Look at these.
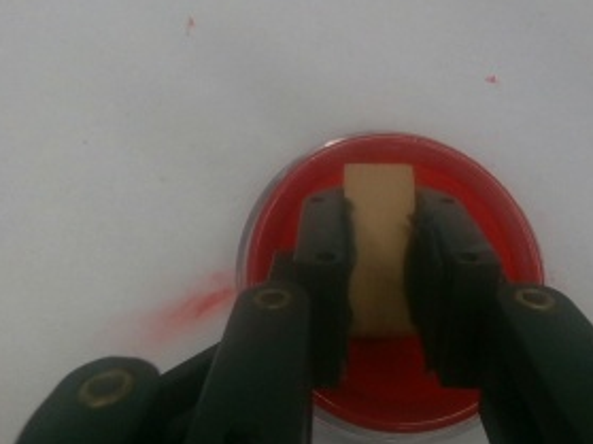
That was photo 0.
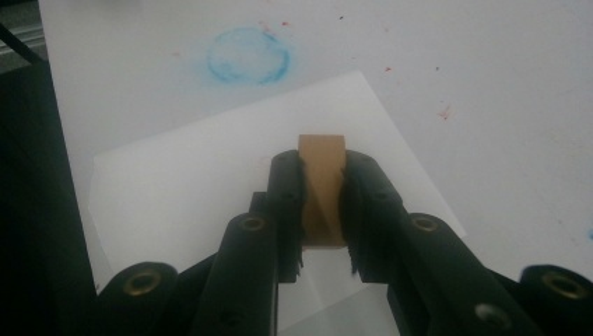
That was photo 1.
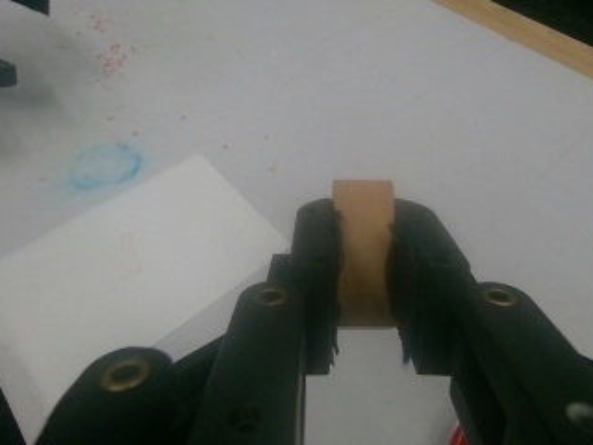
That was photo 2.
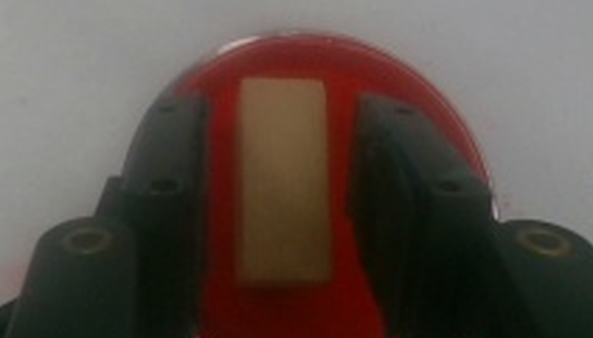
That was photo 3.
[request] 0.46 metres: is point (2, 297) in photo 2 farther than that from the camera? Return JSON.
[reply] {"estimate": false}
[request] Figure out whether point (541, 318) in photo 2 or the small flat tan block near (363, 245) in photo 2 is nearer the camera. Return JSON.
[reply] {"estimate": "point (541, 318) in photo 2"}
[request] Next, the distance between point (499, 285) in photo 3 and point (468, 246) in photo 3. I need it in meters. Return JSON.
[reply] {"estimate_m": 0.009}
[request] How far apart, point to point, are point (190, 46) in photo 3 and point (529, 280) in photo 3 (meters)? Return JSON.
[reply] {"estimate_m": 0.102}
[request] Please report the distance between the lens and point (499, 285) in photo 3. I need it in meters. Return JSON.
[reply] {"estimate_m": 0.070}
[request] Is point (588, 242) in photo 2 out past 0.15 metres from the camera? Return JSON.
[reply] {"estimate": true}
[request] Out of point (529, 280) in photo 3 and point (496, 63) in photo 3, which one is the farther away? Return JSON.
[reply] {"estimate": "point (496, 63) in photo 3"}
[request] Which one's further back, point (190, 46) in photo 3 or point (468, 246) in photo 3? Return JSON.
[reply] {"estimate": "point (190, 46) in photo 3"}
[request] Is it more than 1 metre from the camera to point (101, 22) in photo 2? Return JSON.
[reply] {"estimate": false}
